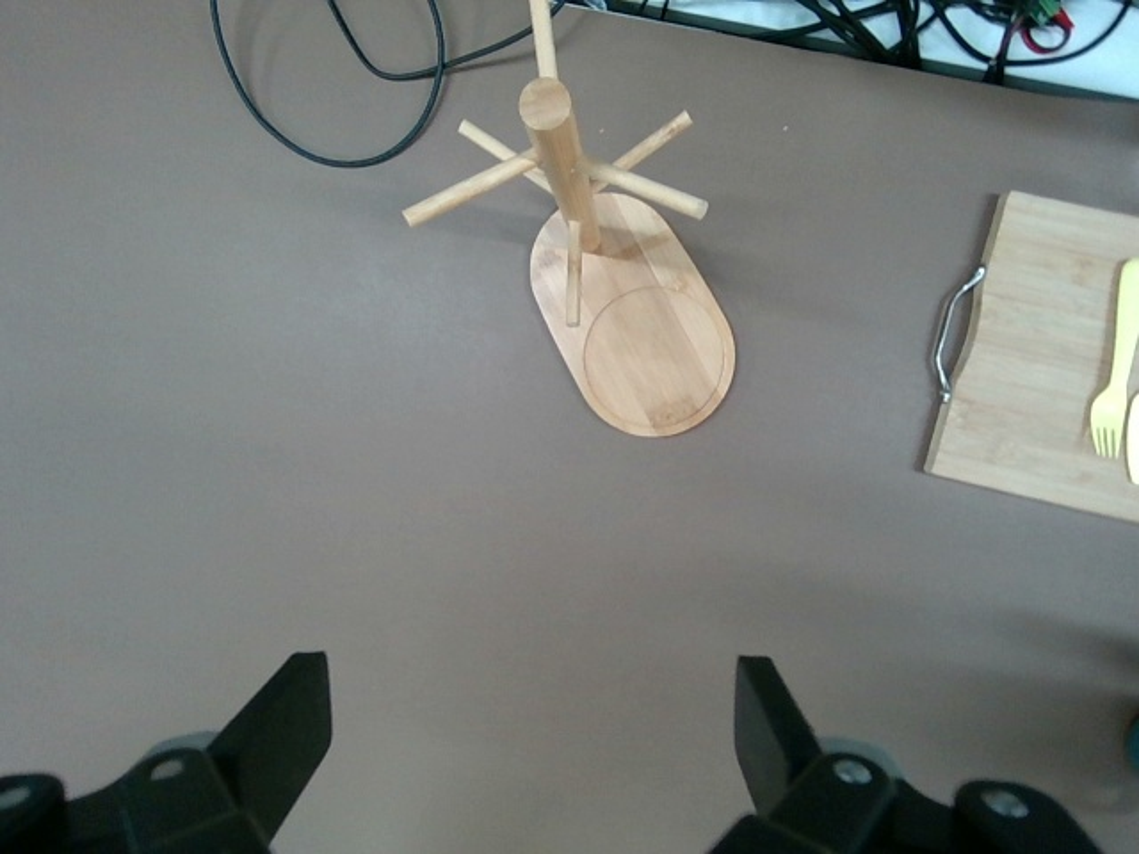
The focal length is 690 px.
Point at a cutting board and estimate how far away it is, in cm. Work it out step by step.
Position in the image: (1009, 435)
Edge pixels: (1030, 496), (1096, 210)
Apparent span = sqrt((1096 - 1030)^2 + (496 - 210)^2) = 294 px
Actual span ≈ 23.7 cm
Depth = focal length * actual span / apparent span = 690 * 23.7 / 294 = 55.6 cm
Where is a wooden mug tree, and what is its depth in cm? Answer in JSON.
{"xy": [634, 319], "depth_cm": 59.4}
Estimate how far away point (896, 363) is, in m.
0.59
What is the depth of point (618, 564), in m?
0.62
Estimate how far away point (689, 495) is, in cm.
60.9
